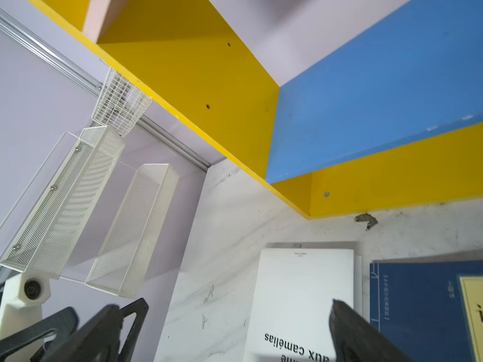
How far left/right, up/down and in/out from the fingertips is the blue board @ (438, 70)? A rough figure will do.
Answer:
8 inches right / 3 inches up / 7 inches forward
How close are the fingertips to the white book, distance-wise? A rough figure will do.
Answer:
roughly 12 inches
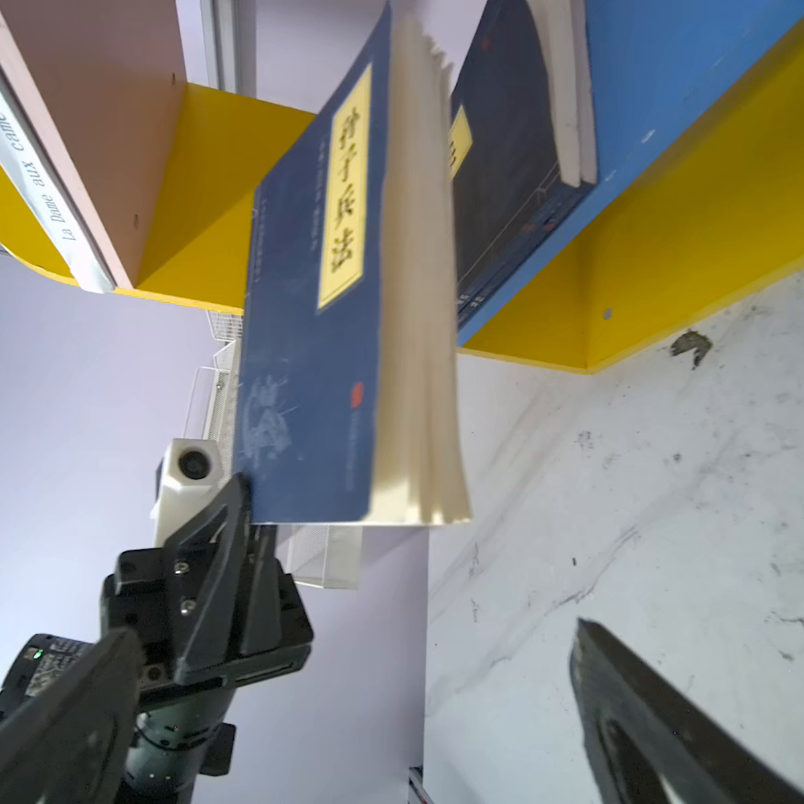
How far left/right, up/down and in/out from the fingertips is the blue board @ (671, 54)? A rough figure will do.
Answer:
5 inches right / 5 inches up / 6 inches forward
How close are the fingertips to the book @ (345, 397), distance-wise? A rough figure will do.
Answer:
roughly 3 inches
